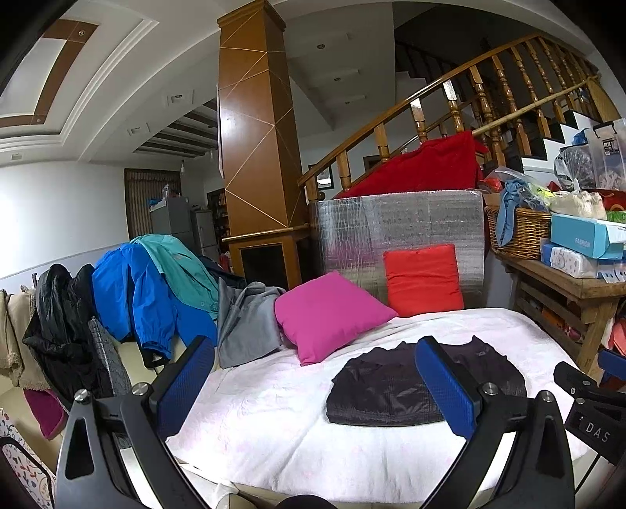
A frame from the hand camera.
depth reading for point (329, 175): 4.32 metres
viewer distance to point (292, 71): 2.24 metres
point (176, 117)/point (394, 116) farther from lens: Point (176, 117)
farther of point (184, 175) and point (230, 101): Point (184, 175)
depth reading for point (211, 278): 0.94 metres
3D distance between point (211, 278) and point (329, 175): 3.90 metres
